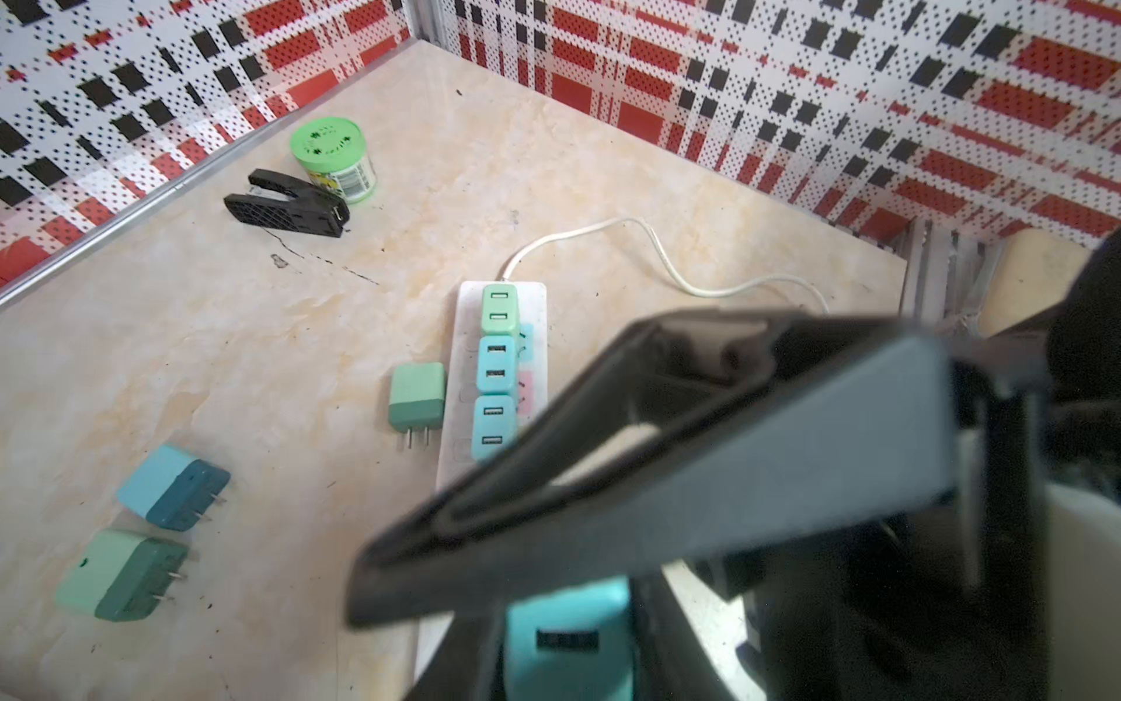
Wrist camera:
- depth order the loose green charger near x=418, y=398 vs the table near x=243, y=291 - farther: table
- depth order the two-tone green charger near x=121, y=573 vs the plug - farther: two-tone green charger
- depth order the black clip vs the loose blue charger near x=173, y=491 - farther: black clip
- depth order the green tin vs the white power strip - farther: green tin
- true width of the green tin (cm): 6
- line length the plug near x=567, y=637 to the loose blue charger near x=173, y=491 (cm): 33
